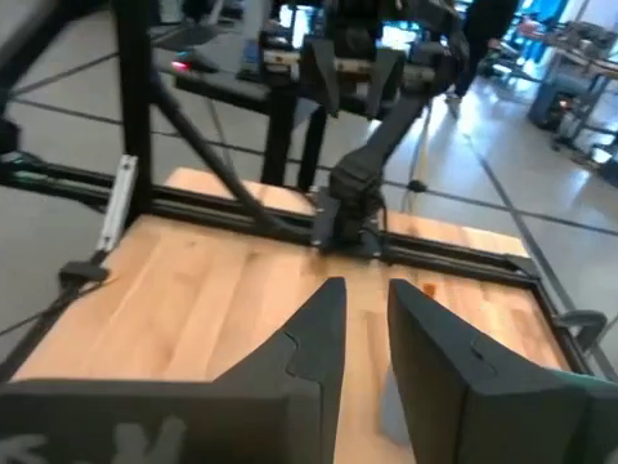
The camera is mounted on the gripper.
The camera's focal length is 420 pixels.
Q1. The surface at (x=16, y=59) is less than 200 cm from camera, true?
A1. Yes

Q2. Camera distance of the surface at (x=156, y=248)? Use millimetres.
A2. About 672 mm

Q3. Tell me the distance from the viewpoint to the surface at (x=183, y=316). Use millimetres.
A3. About 570 mm

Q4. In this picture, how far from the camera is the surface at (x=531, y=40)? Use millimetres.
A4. About 4870 mm

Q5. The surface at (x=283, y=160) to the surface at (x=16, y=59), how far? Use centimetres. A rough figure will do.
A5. About 70 cm

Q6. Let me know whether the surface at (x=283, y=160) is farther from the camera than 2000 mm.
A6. No

